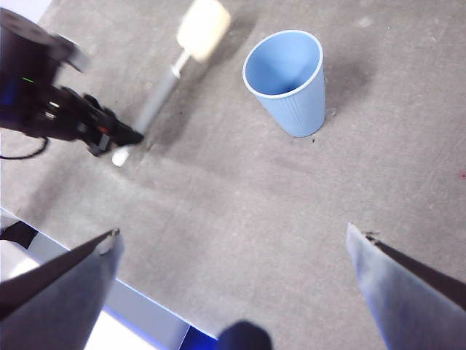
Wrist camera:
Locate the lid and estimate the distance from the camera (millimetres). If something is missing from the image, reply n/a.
n/a
Point to the brush. If something is missing from the image, reply n/a.
(166,82)
Give the pixel coordinates of the cup. If something is missing from the image, reply n/a.
(285,82)
